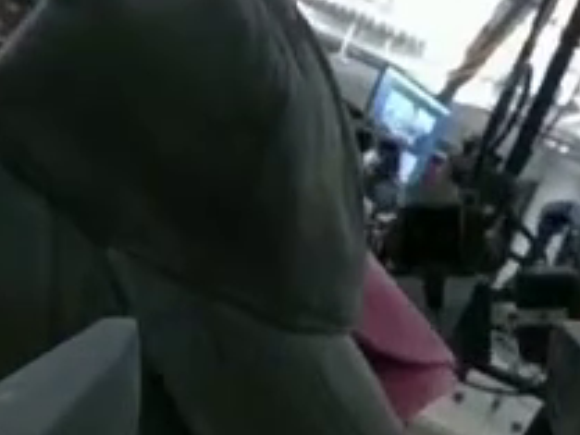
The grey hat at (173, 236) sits 21.8 cm from the camera.
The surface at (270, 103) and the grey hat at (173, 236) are 4.0 cm apart.
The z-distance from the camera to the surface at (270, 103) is 21.8 cm.
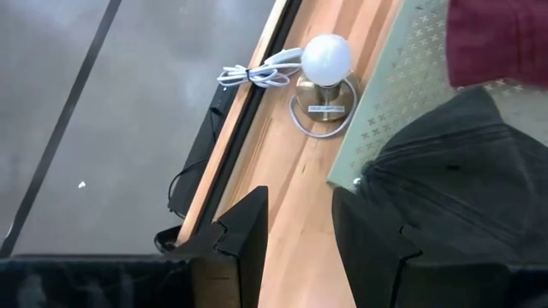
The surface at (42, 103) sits 153.2 cm from the camera.
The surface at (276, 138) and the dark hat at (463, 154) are 27.7 cm apart.
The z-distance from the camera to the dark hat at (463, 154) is 21.0 cm.
